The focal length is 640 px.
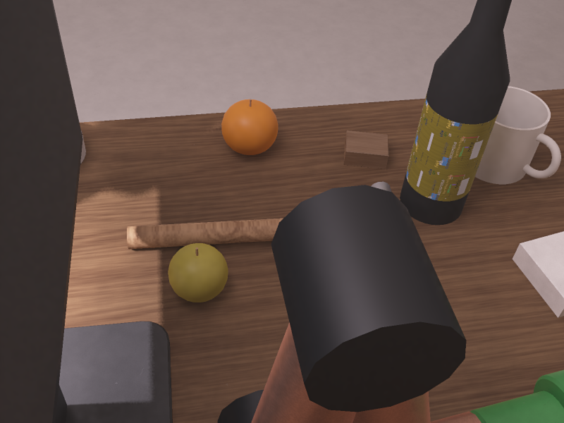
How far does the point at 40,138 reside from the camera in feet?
1.61

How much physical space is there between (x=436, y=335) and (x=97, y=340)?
16.49 inches

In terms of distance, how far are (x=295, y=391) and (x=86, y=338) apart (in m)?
0.33

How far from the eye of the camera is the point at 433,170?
0.70m

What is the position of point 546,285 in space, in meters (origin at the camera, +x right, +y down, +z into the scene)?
(0.278, 0.078, 0.679)

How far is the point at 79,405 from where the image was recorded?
567mm

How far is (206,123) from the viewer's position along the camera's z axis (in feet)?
2.84

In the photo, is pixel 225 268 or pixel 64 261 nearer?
pixel 64 261

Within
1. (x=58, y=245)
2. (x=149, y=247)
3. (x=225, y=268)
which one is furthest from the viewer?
(x=149, y=247)

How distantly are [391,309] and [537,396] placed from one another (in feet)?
0.93

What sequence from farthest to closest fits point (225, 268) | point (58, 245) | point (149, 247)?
point (149, 247) > point (225, 268) > point (58, 245)

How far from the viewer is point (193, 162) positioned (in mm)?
809

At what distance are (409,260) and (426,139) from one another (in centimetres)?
41.5

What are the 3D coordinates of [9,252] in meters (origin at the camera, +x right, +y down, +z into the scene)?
(-0.164, 0.024, 0.387)

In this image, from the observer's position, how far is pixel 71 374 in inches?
23.12

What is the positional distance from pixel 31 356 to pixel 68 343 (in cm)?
19.5

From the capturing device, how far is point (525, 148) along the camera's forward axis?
0.77 meters

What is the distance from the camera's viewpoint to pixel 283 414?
361 mm

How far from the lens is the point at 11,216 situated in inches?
15.62

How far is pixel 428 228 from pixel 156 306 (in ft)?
1.06

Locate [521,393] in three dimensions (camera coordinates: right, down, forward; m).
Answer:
(0.227, 0.172, 0.610)
